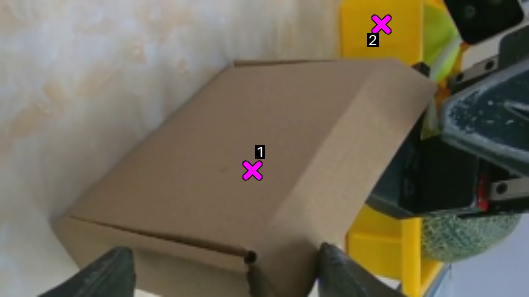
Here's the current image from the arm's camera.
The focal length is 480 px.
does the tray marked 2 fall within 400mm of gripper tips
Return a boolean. true
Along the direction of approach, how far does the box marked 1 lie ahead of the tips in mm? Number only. 27
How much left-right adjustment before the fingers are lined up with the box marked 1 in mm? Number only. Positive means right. 9
